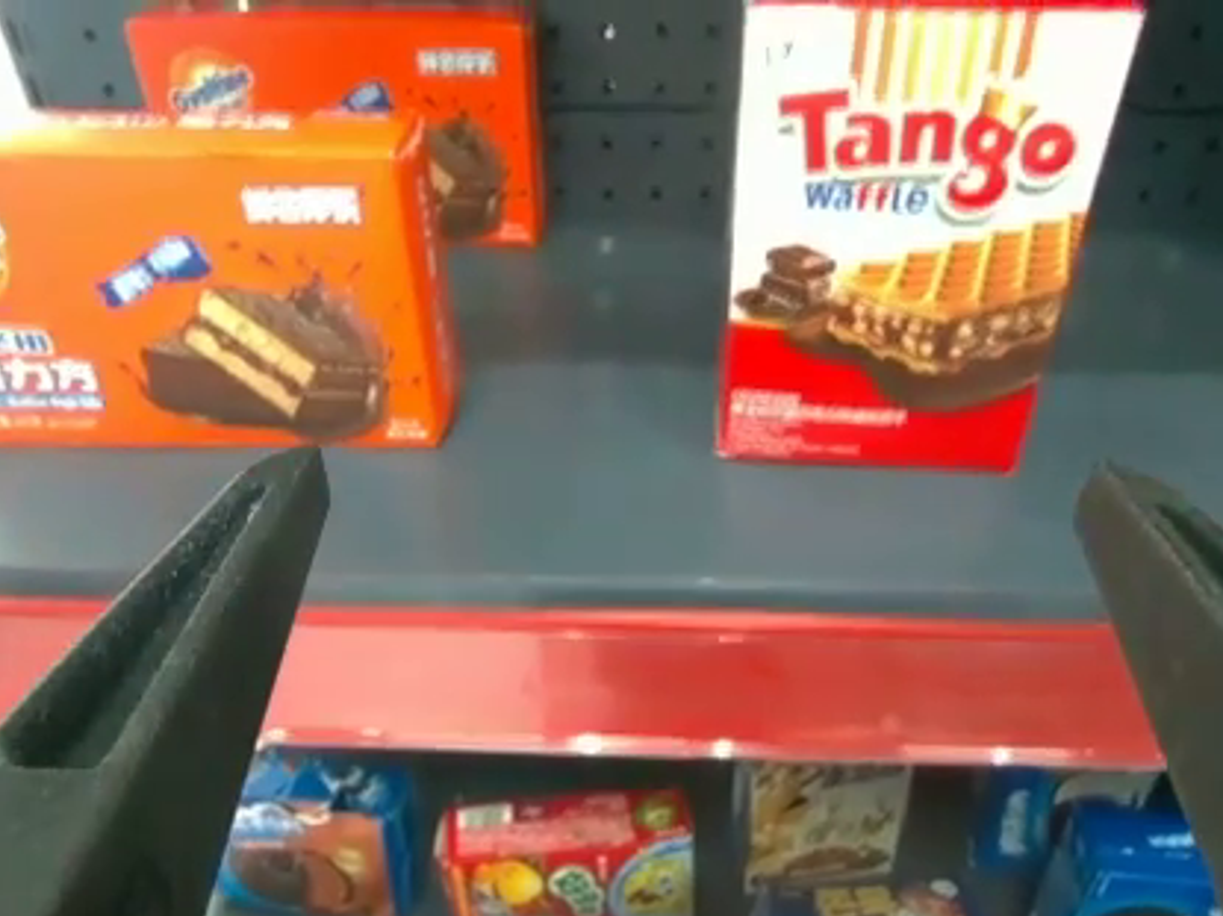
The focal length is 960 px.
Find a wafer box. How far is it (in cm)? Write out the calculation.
Location: (929, 107)
Opposite edges: (735, 216), (1082, 239)
Span in the image = sqrt((1082 - 735)^2 + (239 - 216)^2) = 348 px
Real span: about 9.8 cm
Distance from the camera = focal length * real span / span in the image = 960 * 9.8 / 348 = 27.0 cm
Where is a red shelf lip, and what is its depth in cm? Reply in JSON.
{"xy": [452, 678], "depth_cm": 26.9}
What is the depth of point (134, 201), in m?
0.285
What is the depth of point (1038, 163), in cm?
25.7
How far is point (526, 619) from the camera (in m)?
0.263
